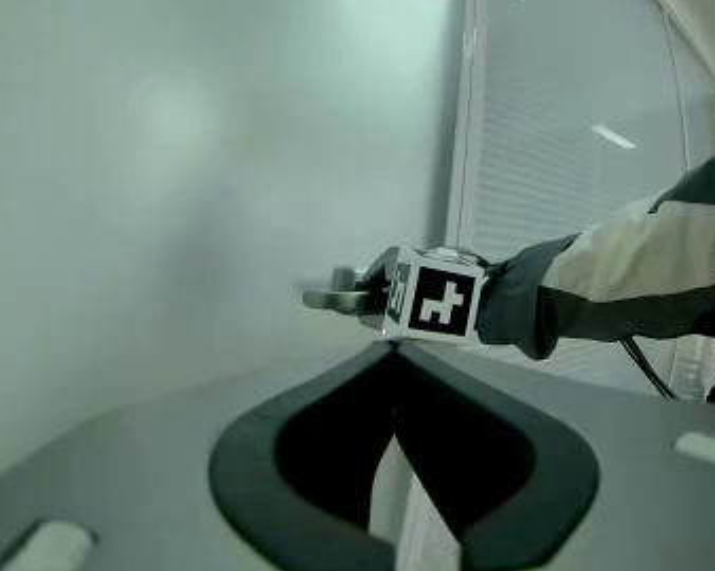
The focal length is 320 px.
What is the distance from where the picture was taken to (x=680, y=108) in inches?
33.32

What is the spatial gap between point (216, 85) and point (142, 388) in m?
0.436

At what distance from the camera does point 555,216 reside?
59.6cm

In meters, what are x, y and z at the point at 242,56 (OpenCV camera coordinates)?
(-0.175, -0.315, 0.367)

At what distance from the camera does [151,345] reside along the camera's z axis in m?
0.421

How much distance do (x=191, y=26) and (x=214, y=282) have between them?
36.8 cm

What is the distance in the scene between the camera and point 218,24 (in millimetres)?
344

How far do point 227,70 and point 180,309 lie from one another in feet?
1.107

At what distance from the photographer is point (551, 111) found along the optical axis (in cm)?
54.7

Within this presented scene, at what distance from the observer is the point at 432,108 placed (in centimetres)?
47.5

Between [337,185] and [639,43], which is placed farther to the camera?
[639,43]

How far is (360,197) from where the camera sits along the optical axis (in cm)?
47.1

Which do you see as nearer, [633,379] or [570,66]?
[570,66]

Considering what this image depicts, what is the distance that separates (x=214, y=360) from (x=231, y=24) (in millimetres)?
485

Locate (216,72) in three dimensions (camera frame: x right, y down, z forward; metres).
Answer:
(-0.206, -0.282, 0.363)

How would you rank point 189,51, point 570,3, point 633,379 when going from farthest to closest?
1. point 633,379
2. point 570,3
3. point 189,51

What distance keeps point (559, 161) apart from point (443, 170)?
0.311 meters

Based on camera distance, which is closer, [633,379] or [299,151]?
[299,151]

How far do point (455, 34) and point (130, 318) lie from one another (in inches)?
28.04

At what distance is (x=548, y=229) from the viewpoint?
59.4cm

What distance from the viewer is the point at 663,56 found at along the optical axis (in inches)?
30.02

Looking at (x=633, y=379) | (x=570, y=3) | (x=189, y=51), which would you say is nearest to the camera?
(x=189, y=51)

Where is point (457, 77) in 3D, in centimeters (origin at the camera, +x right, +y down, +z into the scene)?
(18.0, -36.9, 47.2)
